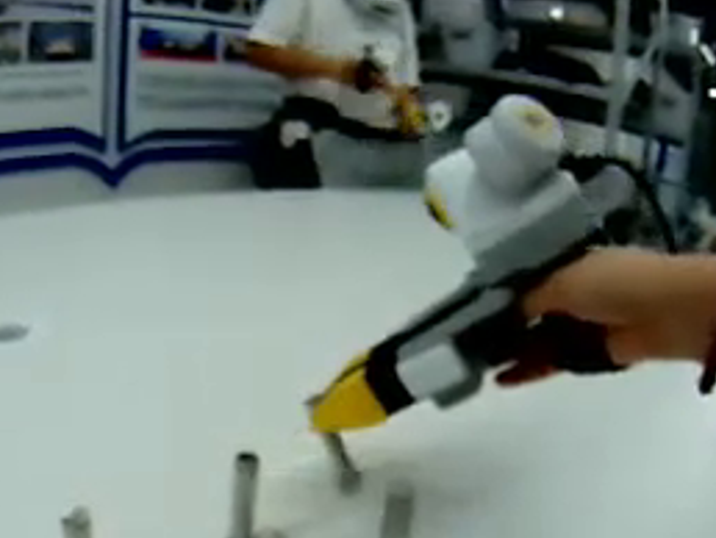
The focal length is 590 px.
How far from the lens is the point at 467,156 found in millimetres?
276

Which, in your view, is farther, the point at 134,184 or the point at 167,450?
the point at 134,184

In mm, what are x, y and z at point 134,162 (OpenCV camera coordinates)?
(-915, -481, 2345)

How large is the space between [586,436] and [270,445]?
0.869ft

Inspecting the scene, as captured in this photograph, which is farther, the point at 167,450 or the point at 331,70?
the point at 331,70

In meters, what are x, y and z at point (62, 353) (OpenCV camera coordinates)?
(-0.248, 0.066, 0.448)

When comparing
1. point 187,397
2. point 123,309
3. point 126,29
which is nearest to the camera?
point 187,397

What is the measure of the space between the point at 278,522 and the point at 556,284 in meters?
0.191

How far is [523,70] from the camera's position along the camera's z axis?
242.4cm

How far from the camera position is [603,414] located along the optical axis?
0.496 m

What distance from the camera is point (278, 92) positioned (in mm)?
2790

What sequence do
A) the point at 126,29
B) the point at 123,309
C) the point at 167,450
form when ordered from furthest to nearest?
the point at 126,29 > the point at 123,309 > the point at 167,450

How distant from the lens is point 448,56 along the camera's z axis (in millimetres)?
2701

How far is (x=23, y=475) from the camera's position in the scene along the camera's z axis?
0.288 metres

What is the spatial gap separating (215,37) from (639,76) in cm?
239.3

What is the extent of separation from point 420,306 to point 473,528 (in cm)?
39.5

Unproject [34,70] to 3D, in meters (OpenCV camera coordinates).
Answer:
(-1.155, -0.819, 1.912)

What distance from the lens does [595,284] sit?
260 mm

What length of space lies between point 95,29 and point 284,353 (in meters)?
2.073

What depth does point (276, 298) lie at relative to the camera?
0.651 metres

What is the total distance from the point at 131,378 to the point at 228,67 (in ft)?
7.805

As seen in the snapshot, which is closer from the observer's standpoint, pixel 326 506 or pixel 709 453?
pixel 326 506

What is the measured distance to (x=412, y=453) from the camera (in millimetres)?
386
